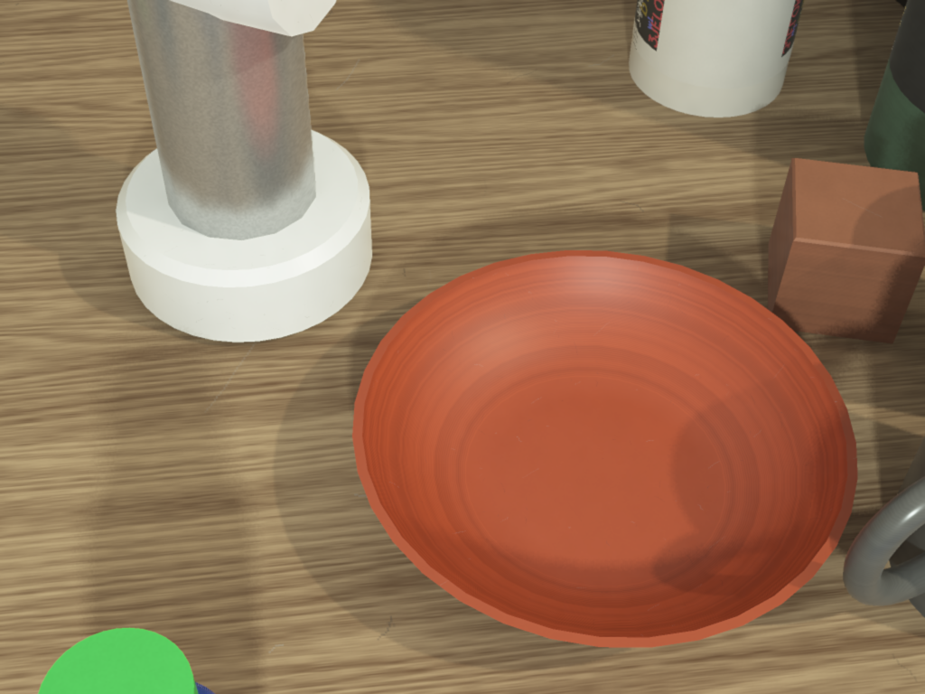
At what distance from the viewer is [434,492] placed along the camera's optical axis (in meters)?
0.39

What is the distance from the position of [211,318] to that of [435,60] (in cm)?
19.1

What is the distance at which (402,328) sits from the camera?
0.41 meters

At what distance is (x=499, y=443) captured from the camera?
1.348ft

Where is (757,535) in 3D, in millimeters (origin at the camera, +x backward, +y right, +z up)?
(-381, 90, -57)

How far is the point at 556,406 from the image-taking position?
42.2 centimetres

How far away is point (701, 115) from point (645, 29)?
43 mm

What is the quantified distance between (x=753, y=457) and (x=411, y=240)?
0.16 m

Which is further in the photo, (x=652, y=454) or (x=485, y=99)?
(x=485, y=99)

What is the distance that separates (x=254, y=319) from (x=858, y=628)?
0.22 m

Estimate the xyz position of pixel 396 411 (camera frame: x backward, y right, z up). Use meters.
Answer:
(-0.399, -0.021, -0.021)

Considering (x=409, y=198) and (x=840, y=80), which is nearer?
(x=409, y=198)

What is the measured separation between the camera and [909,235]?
0.42 metres

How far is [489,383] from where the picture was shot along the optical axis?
1.391 ft

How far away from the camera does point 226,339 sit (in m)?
0.44

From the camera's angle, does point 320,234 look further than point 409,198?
No

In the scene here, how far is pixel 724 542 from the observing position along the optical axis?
1.260ft

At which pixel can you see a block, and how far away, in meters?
(845,249), 0.420 meters
